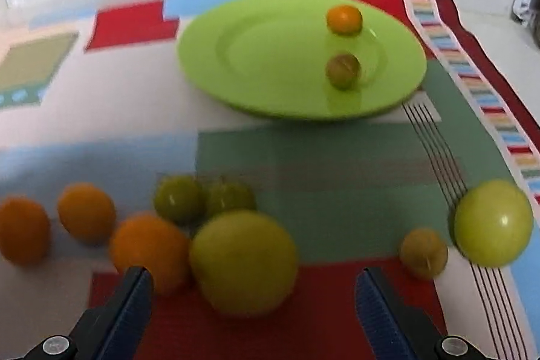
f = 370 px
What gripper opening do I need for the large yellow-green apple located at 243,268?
0.046 m
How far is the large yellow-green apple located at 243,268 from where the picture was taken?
0.148 m
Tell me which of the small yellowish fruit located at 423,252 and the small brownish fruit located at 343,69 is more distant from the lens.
The small brownish fruit
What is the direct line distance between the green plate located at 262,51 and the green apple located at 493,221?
0.244 m
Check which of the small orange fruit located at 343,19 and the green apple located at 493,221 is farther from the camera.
The small orange fruit
